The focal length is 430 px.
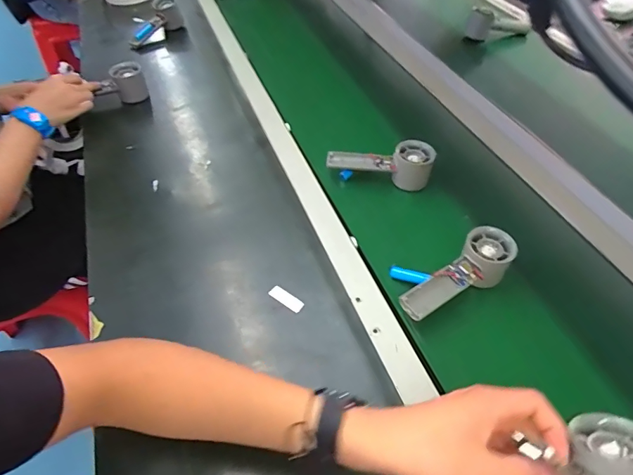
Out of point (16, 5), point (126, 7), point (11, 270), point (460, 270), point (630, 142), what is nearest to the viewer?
point (460, 270)

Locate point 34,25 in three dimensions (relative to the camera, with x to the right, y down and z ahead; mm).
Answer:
(-1076, -808, 1639)

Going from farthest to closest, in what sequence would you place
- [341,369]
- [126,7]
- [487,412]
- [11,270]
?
[126,7] → [11,270] → [341,369] → [487,412]

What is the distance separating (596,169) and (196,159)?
889 millimetres

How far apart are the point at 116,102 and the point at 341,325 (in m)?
0.622

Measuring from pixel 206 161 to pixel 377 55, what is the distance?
1208 mm

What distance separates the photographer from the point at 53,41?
169.5 cm

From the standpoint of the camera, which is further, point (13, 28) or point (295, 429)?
point (13, 28)

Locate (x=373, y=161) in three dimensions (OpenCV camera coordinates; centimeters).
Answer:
(8.7, -11.6, 66.1)

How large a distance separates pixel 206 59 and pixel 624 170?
36.35 inches

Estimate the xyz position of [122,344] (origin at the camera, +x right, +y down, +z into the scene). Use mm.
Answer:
(-179, 99, 396)

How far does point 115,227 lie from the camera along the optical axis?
0.682 m

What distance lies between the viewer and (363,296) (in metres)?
0.530

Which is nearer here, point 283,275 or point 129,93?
point 283,275

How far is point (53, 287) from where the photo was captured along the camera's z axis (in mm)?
829

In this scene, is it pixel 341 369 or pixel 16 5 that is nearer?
pixel 341 369

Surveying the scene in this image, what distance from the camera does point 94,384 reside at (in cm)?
36.0

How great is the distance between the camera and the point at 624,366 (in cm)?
66.6

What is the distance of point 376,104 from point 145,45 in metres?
1.086

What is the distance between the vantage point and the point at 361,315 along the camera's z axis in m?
0.513

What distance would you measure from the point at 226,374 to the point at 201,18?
0.917m

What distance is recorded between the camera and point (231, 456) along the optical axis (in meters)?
0.414

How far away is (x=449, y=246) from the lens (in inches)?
24.60
